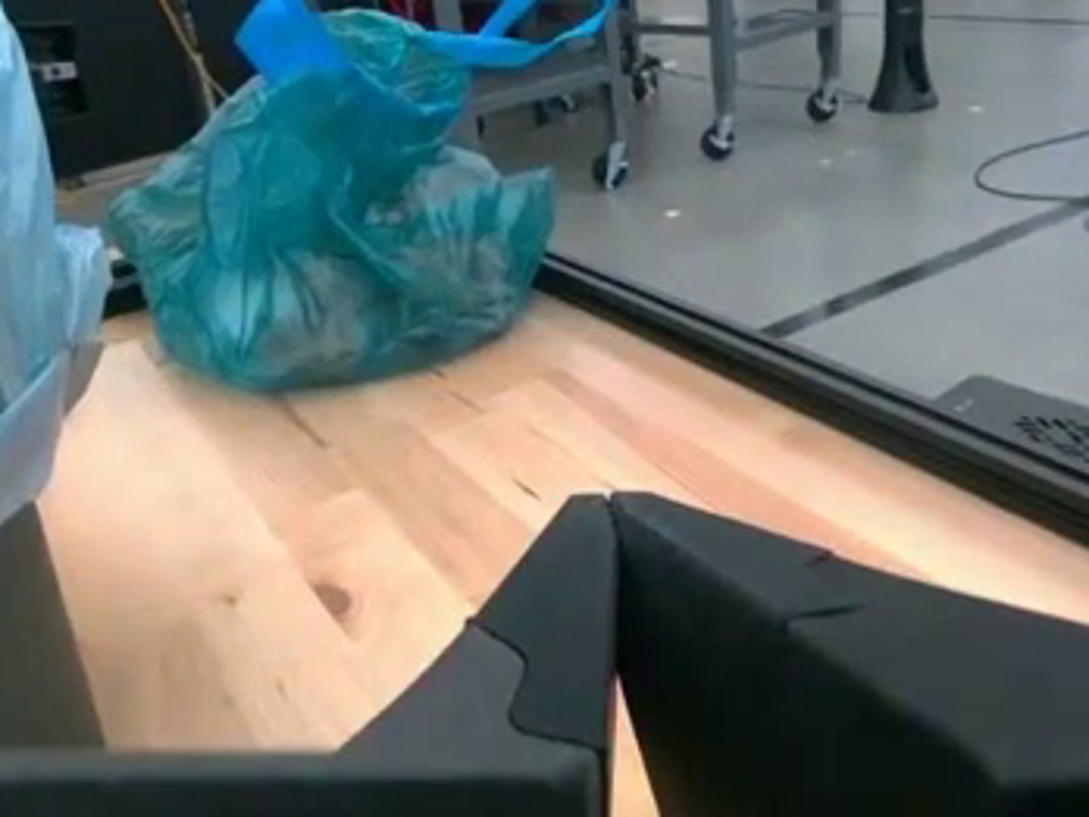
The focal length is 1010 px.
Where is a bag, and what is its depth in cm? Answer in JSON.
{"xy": [333, 239], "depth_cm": 57.7}
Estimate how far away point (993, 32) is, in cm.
445.8
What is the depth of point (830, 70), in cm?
391.0
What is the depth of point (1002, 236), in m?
2.566
